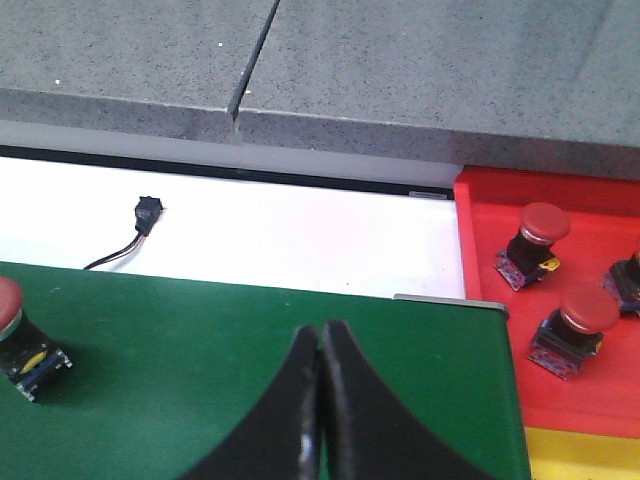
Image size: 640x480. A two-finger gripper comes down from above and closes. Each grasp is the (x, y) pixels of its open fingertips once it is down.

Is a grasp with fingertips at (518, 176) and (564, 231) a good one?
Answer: No

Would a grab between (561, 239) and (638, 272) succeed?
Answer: No

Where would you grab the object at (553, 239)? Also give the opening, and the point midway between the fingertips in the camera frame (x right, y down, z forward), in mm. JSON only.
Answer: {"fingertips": [[498, 226], [570, 259]], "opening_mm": 59, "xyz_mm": [176, 12, 404]}

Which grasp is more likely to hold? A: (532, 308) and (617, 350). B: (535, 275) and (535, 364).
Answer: A

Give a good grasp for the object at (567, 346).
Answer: [[537, 300], [614, 353]]

